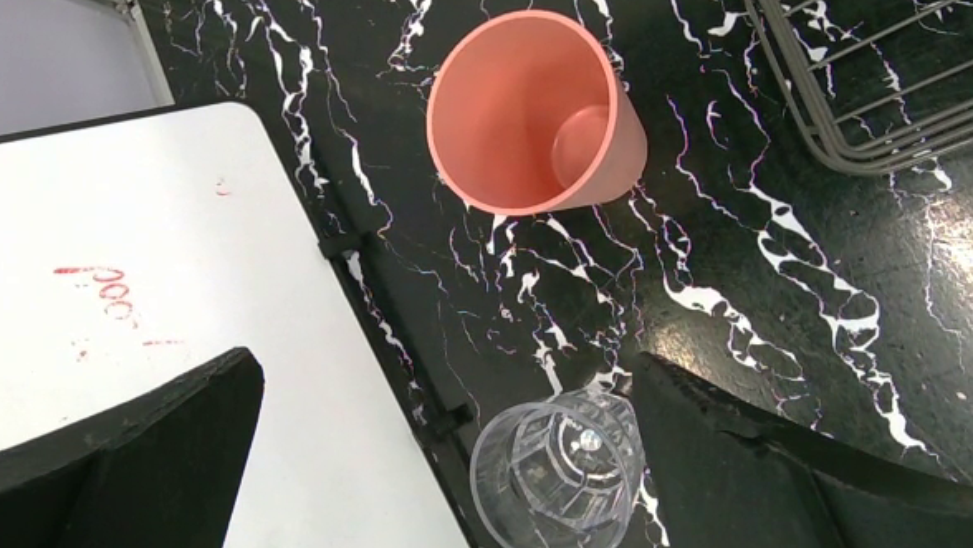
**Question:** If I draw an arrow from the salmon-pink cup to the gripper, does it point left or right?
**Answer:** left

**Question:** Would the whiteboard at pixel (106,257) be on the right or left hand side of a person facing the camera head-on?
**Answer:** right

